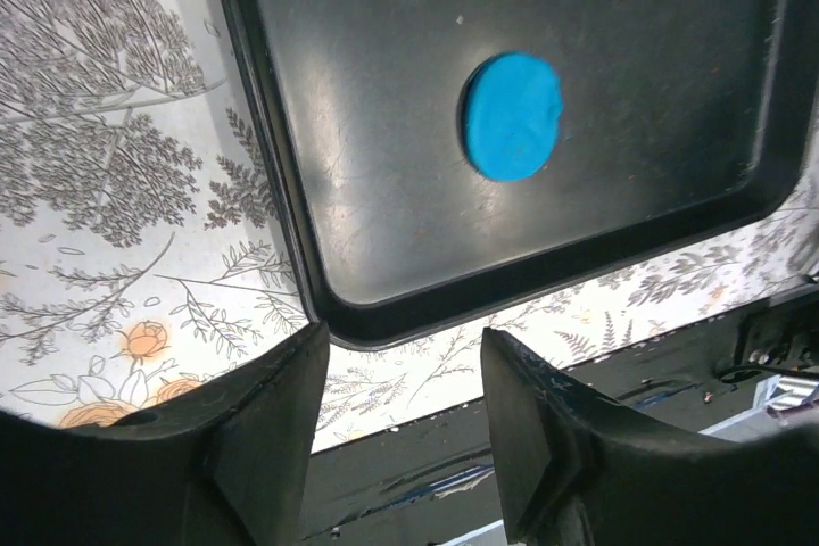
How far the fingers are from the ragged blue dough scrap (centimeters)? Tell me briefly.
The separation between the fingertips and the ragged blue dough scrap measures 16.0 centimetres.

